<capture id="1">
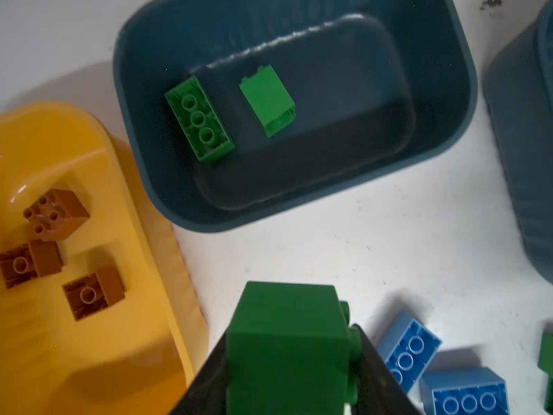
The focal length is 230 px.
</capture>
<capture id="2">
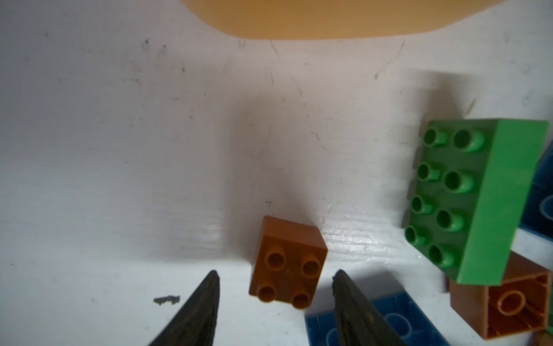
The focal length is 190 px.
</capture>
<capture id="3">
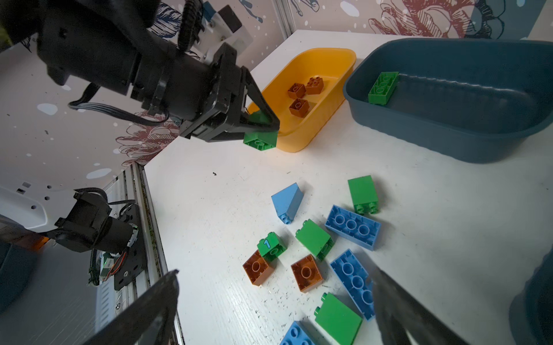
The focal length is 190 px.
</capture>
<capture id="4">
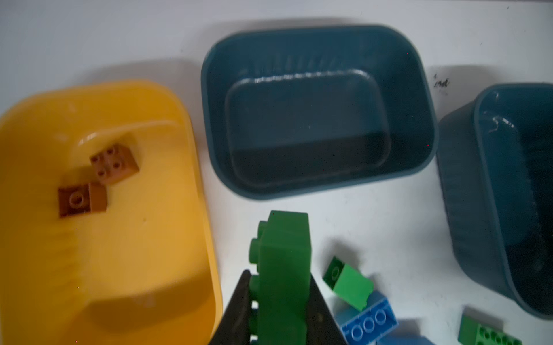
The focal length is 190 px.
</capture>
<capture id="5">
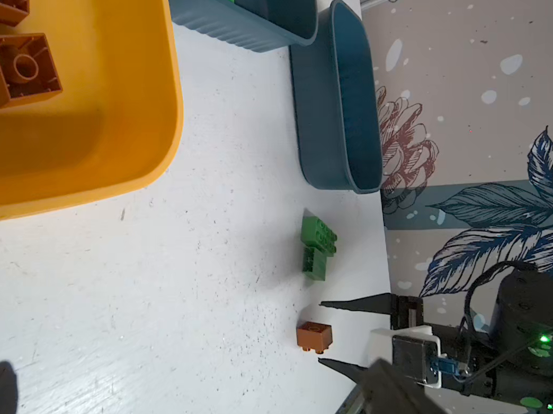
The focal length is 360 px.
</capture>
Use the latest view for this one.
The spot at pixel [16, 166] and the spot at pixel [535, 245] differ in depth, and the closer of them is the spot at pixel [16, 166].
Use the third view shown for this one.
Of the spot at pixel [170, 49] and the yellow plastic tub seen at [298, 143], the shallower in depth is the spot at pixel [170, 49].
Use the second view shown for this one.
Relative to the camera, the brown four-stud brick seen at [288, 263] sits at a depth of 9.0 centimeters.
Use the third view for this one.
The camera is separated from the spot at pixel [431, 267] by 22.1 centimeters.
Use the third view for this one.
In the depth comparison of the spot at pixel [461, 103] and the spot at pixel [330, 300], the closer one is the spot at pixel [330, 300].
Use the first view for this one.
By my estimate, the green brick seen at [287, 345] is 7.4 centimeters from the camera.
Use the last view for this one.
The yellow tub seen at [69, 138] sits 20.3 centimeters from the camera.
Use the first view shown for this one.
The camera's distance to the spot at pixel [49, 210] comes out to 21.6 centimeters.
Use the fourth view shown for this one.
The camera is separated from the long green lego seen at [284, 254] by 7.0 centimeters.
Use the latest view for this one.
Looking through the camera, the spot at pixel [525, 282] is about 38.3 centimeters away.
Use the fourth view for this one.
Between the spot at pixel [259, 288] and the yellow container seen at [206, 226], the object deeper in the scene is the yellow container seen at [206, 226].
